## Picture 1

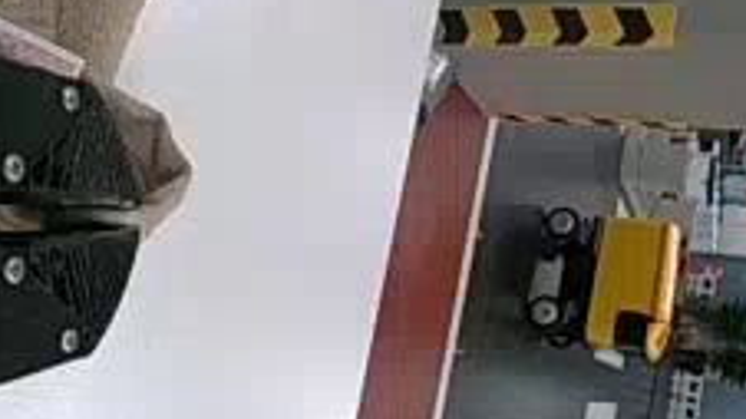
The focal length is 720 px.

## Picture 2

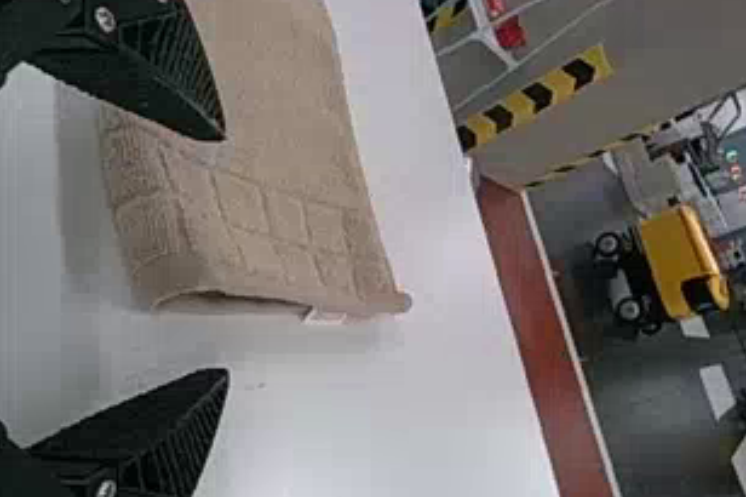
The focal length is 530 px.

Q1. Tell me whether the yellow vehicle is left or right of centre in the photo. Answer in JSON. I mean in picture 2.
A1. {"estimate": "right"}

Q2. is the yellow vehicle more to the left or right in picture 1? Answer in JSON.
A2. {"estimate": "right"}

